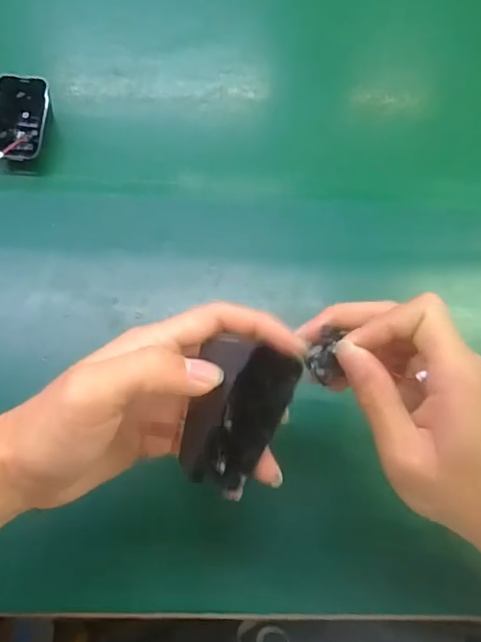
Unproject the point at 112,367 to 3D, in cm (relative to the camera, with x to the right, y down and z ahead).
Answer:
(-5.1, 1.8, 20.1)

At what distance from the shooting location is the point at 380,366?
25.3 centimetres

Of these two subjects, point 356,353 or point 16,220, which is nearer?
point 356,353

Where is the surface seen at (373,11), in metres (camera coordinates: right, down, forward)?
(0.203, -0.474, 0.744)

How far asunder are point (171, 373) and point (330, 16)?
754 millimetres

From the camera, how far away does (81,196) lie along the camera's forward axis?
0.418 metres

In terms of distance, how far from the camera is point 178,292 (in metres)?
0.385

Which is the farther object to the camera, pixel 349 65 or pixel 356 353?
pixel 349 65

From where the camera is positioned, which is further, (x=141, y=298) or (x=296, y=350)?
(x=141, y=298)

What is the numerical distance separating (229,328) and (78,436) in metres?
0.084

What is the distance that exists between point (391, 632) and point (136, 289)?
35.3 centimetres

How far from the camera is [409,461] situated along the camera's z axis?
0.242 meters

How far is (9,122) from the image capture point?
0.407 meters

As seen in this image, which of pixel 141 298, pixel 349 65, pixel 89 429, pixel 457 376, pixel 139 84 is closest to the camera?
pixel 89 429

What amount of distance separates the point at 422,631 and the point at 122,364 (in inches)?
15.30

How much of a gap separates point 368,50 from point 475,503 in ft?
2.461

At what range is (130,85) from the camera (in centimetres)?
45.1

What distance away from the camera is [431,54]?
0.774 meters

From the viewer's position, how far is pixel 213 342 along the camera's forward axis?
9.81 inches

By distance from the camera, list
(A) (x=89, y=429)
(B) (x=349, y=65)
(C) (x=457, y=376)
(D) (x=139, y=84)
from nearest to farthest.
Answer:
(A) (x=89, y=429)
(C) (x=457, y=376)
(D) (x=139, y=84)
(B) (x=349, y=65)

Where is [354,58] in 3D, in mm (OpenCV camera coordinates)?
(183, -424, 785)

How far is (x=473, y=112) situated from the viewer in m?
0.814

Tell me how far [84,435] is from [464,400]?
0.167 metres
